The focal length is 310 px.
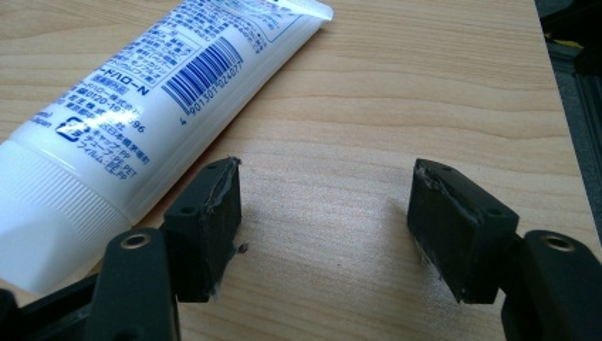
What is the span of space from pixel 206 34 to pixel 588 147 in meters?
1.085

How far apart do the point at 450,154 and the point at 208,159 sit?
0.308 feet

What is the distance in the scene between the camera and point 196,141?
10.0cm

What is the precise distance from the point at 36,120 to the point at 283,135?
2.98 inches

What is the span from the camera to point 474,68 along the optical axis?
0.142 meters

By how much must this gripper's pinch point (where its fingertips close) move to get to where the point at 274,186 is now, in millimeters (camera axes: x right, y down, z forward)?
(-18, -3, 0)

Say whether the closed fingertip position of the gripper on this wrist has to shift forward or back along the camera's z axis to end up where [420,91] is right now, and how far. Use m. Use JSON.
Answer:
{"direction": "forward", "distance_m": 0.023}

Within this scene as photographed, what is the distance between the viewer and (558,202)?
110mm

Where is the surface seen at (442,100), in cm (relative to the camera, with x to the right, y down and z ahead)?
(6.2, -3.1, 13.3)

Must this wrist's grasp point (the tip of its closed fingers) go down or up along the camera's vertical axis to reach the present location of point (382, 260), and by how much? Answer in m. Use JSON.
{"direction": "down", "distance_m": 0.021}

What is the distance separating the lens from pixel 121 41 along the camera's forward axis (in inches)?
5.94

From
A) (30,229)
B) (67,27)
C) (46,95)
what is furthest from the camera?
(67,27)

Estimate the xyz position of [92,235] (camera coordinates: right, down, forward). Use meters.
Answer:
(-0.053, 0.016, 0.078)

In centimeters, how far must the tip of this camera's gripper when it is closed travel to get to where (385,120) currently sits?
4.2

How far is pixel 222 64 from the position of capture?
0.343 ft

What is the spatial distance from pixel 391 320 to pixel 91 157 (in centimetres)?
9.4

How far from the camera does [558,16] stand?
3.106 ft

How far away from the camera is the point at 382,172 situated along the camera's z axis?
0.380 feet

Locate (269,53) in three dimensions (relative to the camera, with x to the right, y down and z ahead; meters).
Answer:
(-0.012, -0.046, 0.121)

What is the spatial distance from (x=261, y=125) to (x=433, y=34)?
100 millimetres

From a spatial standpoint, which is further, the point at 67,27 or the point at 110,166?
the point at 67,27

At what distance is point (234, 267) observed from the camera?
0.099 metres

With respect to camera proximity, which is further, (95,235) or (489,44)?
(489,44)

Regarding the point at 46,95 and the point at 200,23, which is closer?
the point at 200,23

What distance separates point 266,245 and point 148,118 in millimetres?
53

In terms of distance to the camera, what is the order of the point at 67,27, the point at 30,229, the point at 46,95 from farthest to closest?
the point at 67,27
the point at 46,95
the point at 30,229

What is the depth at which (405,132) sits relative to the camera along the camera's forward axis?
0.124 m
